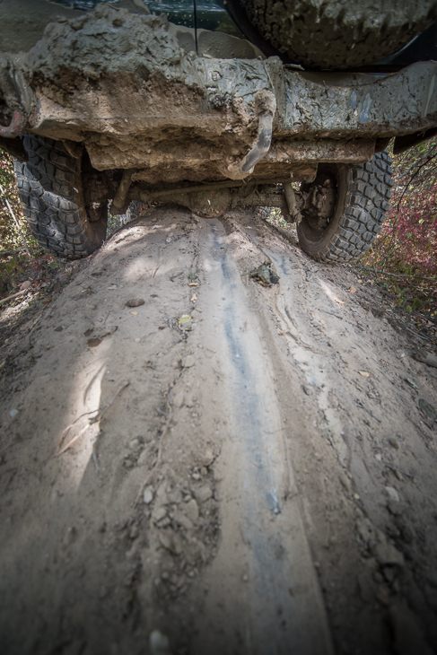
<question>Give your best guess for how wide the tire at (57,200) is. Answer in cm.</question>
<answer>31.2 centimetres</answer>
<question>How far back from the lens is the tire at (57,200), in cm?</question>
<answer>158.3 centimetres</answer>
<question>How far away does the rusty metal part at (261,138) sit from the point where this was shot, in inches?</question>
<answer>43.2 inches</answer>
